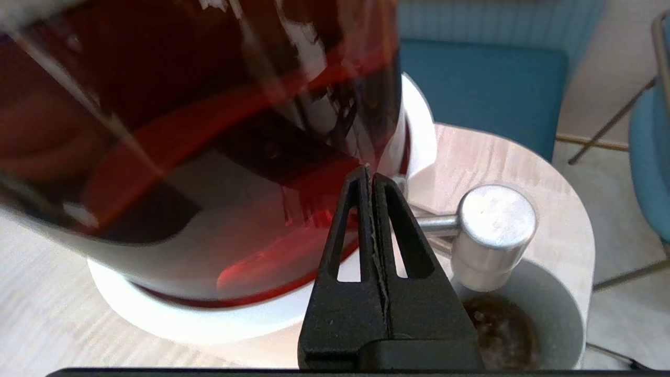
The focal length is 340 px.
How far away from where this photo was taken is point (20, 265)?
1.675 feet

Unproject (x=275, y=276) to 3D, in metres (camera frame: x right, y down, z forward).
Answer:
(-0.026, 0.036, 0.146)

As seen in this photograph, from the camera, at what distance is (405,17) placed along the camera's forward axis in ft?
3.572

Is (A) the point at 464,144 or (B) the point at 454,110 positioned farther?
(B) the point at 454,110

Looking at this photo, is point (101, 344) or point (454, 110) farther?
point (454, 110)

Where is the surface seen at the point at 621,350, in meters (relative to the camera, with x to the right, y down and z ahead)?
(0.766, 0.422, 0.905)

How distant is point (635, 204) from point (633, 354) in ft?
1.629

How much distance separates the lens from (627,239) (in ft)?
3.506

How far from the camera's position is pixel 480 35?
1.052 m

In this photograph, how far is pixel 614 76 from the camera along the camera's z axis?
101.5 centimetres

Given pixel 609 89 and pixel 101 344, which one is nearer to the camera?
pixel 101 344

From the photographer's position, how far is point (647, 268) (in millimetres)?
755

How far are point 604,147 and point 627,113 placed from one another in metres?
0.173

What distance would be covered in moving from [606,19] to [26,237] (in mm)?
1384

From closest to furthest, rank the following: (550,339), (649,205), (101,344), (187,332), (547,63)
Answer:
(187,332) → (550,339) → (101,344) → (649,205) → (547,63)

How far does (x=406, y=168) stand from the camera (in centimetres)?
17.2

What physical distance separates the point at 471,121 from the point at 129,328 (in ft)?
2.802

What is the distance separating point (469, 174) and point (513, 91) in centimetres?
64.5

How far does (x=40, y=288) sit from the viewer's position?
0.478 metres

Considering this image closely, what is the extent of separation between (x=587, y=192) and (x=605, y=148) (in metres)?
0.222

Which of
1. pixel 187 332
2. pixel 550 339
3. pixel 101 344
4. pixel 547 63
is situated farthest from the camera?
pixel 547 63

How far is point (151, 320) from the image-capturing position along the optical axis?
14.4 centimetres

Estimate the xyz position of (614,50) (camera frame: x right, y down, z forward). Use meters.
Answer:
(0.794, -0.403, 0.960)
